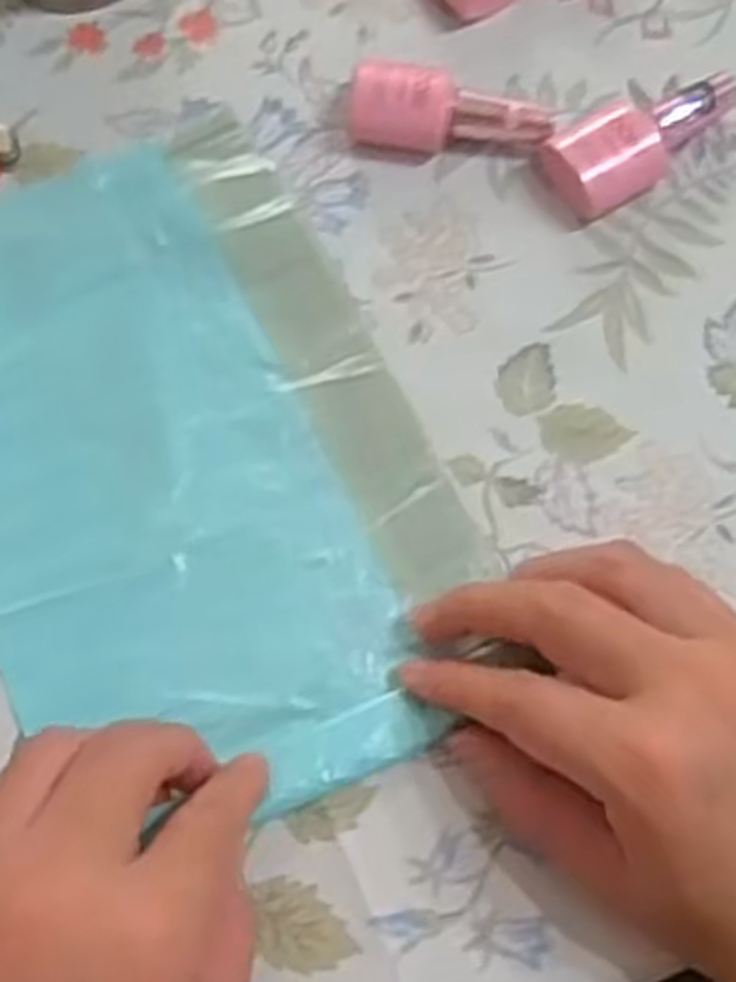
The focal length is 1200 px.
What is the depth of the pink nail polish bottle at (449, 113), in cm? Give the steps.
Edges: (343, 98), (555, 131)
True size ≈ 7.5 cm
Size in the image = sqrt((555 - 343)^2 + (131 - 98)^2) = 215 px
Depth = focal length * true size / size in the image = 1200 * 7.5 / 215 = 41.9 cm
